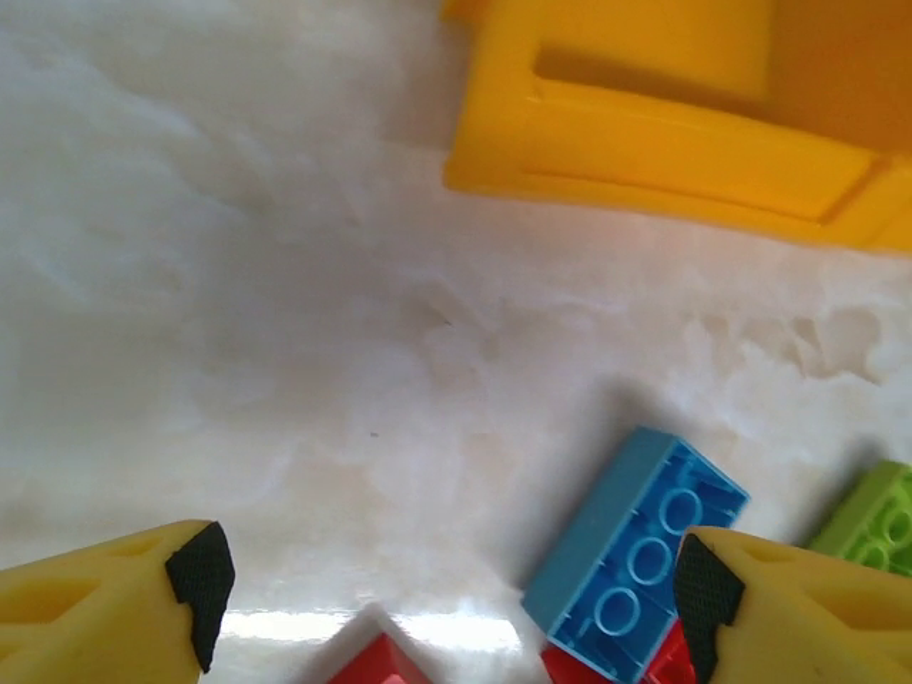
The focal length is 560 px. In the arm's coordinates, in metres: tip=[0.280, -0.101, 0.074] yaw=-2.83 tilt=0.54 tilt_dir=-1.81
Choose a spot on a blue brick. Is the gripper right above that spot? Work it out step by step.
Blue brick: at (636, 549)
Spot straight below the gripper: (382, 470)
Offset right in the picture ≈ 0.066 m
Offset up in the picture ≈ -0.021 m
Picture right, in the arm's axes = (cos(yaw), sin(yaw)) = (cos(-2.83), sin(-2.83)) = (-0.952, -0.307)
Picture up, in the arm's axes = (-sin(yaw), cos(yaw)) = (0.307, -0.952)
Move = offset right × picture right + offset up × picture up = 0.066 × (-0.952, -0.307) + (-0.021) × (0.307, -0.952) = (-0.069, 0.000) m
Target = tip + move = (0.280, -0.101) + (-0.069, 0.000) = (0.211, -0.101) m
Length of the move = √((-0.069)² + 0.000²) = 0.069 m
Lined up (within 0.02 m)? 0.069 ≥ 0.02, so no
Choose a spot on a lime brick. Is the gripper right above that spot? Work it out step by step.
Lime brick: at (877, 520)
Spot straight below the gripper: (382, 470)
Offset right in the picture ≈ 0.167 m
Offset up in the picture ≈ -0.024 m
Picture right, in the arm's axes = (cos(yaw), sin(yaw)) = (cos(-2.83), sin(-2.83)) = (-0.952, -0.307)
Picture up, in the arm's axes = (-sin(yaw), cos(yaw)) = (0.307, -0.952)
Move = offset right × picture right + offset up × picture up = 0.167 × (-0.952, -0.307) + (-0.024) × (0.307, -0.952) = (-0.166, -0.028) m
Target = tip + move = (0.280, -0.101) + (-0.166, -0.028) = (0.114, -0.129) m
Length of the move = √((-0.166)² + (-0.028)²) = 0.168 m
Lined up (within 0.02 m)? 0.168 ≥ 0.02, so no
